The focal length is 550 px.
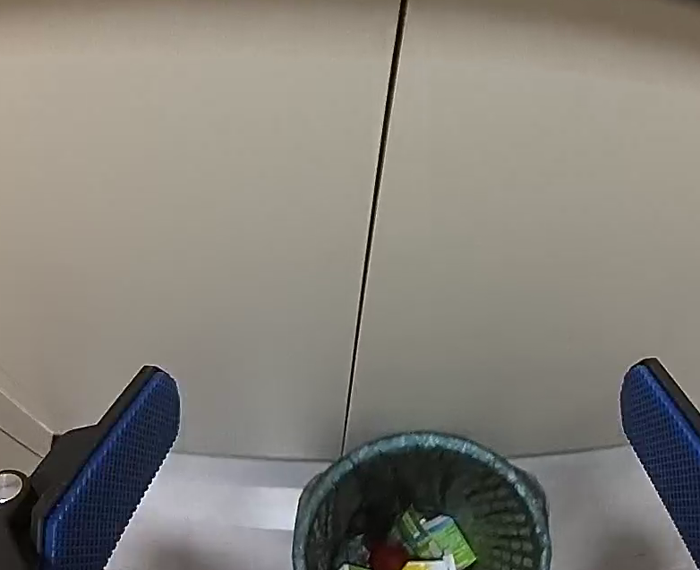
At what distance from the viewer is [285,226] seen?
0.311 meters

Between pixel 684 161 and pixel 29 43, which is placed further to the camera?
pixel 684 161

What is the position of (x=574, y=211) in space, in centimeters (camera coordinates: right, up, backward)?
(12.8, 4.1, -29.4)

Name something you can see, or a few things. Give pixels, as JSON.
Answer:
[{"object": "dark mesh waste bin", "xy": [496, 471]}]

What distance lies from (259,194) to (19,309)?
0.899 ft

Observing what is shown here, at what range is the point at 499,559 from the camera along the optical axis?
2.094 feet

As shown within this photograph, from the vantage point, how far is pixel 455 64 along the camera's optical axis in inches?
8.52

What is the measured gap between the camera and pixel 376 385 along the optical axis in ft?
1.656

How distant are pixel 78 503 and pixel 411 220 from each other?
0.254 meters

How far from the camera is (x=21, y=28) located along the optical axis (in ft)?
0.636

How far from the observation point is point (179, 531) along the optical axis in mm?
781

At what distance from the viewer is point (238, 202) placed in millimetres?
293

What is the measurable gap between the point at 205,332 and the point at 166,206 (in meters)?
0.150

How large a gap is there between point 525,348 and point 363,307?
0.151 meters

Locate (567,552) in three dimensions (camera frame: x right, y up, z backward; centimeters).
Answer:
(33.6, -43.9, -76.2)

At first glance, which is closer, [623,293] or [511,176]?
[511,176]

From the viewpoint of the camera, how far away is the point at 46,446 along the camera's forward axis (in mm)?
716
